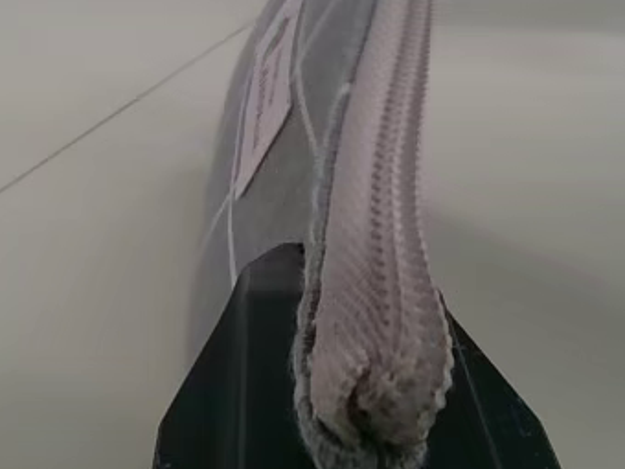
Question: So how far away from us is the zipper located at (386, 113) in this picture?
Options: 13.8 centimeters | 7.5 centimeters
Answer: 7.5 centimeters

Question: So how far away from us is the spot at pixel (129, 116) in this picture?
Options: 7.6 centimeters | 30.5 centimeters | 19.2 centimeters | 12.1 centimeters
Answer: 30.5 centimeters

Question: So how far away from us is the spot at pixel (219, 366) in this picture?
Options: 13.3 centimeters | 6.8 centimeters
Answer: 6.8 centimeters

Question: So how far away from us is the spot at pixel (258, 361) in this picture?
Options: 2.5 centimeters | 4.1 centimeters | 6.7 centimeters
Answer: 6.7 centimeters

